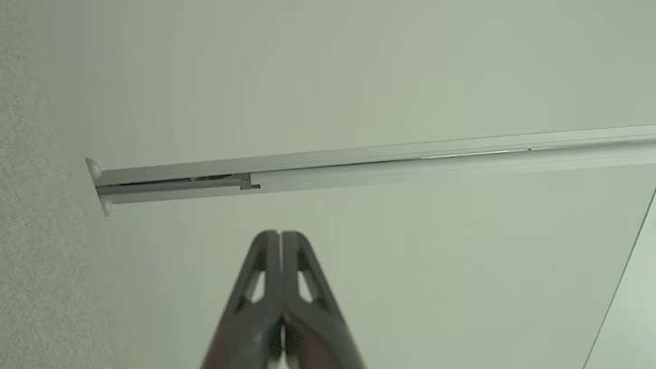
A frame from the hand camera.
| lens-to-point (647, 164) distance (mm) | 859 |
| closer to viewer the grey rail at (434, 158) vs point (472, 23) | point (472, 23) |
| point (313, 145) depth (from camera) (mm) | 741 |
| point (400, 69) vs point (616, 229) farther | point (616, 229) |
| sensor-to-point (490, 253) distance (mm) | 907 |
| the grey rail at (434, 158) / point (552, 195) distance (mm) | 255 |
